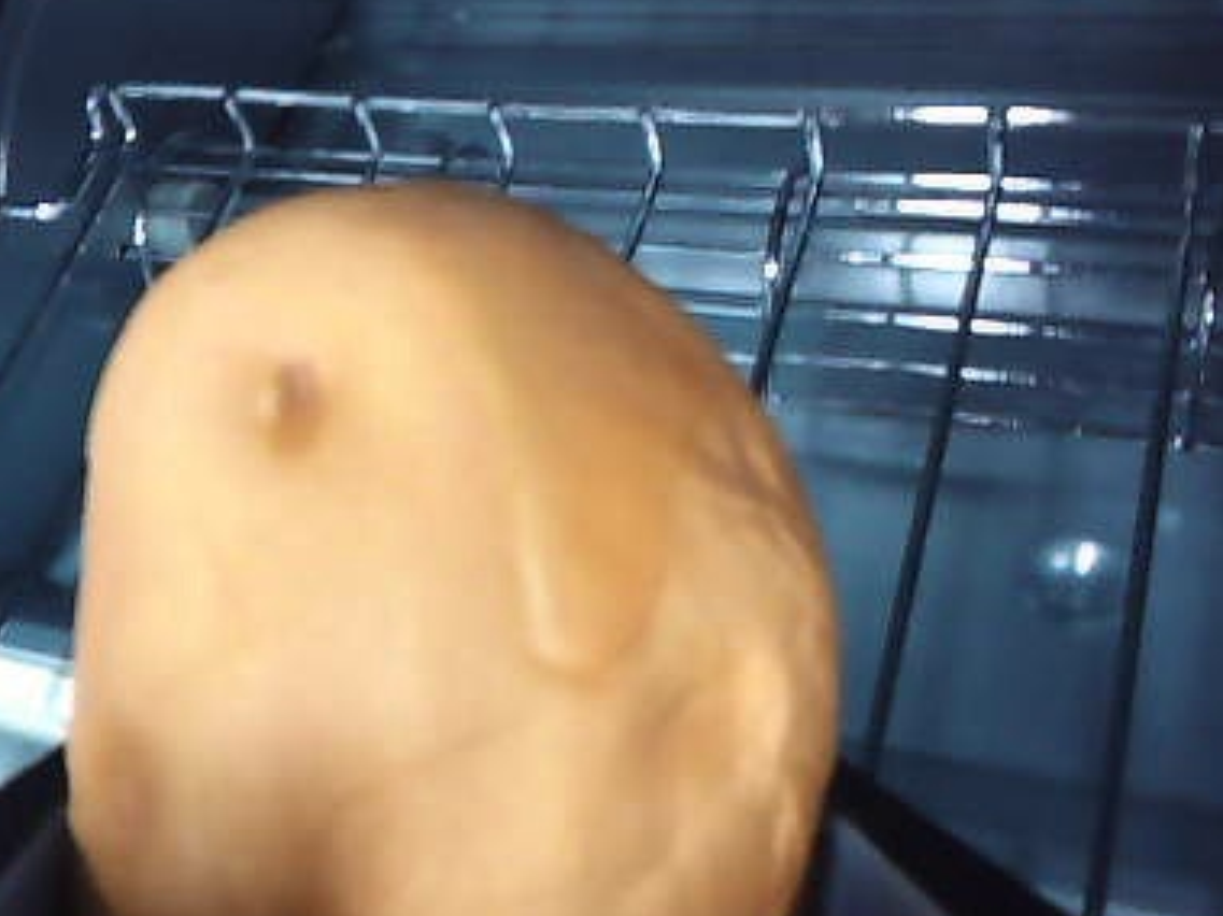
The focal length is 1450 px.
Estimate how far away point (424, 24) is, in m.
0.312
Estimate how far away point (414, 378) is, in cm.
9.1
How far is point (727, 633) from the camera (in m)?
0.095
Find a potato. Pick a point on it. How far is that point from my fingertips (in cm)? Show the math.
Where the fingertips would meet: pixel (460, 770), depth ~ 13.4 cm
Potato: pixel (453, 724), depth ~ 8.8 cm
Ahead = object depth - fingertip depth = 8.8 - 13.4 = -4.6 cm
Right of the fingertips ~ 0.0 cm
Down from the fingertips ~ -1.2 cm
Distance = sqrt(ahead**2 + right**2 + down**2) = sqrt((-4.6)**2 + 0.0**2 + (-1.2)**2) = 4.8 cm
